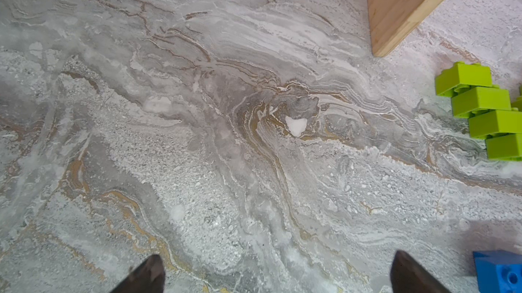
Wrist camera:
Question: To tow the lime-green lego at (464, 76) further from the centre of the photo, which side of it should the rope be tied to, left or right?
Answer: right

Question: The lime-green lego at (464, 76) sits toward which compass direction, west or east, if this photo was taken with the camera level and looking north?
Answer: east

